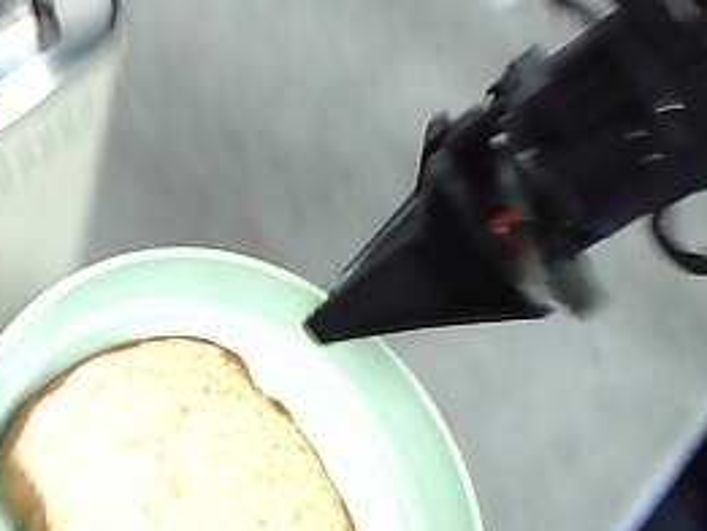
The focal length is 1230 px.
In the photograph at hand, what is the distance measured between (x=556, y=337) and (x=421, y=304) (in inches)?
11.98

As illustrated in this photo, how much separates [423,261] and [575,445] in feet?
0.936

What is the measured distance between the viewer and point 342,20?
2.777ft

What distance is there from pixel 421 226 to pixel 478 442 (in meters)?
0.261

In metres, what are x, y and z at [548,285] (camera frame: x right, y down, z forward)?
(0.063, 0.007, 0.417)

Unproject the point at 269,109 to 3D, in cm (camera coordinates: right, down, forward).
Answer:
(-5.2, -9.6, 77.2)

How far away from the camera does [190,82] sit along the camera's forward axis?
30.22 inches

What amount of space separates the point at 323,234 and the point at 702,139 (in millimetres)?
364

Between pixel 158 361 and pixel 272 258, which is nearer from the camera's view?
pixel 158 361

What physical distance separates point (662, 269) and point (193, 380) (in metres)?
0.426

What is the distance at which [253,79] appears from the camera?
78.6 centimetres

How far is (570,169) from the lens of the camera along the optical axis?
39.3 cm

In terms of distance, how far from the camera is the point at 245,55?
2.614ft

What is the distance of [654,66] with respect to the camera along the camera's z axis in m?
0.375

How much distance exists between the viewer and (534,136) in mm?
398

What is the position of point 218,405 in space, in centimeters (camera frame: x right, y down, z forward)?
(-4.7, 4.9, 42.9)

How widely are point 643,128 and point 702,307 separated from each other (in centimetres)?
41.7

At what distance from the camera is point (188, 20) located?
2.636ft

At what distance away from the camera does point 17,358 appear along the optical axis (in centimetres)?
40.5
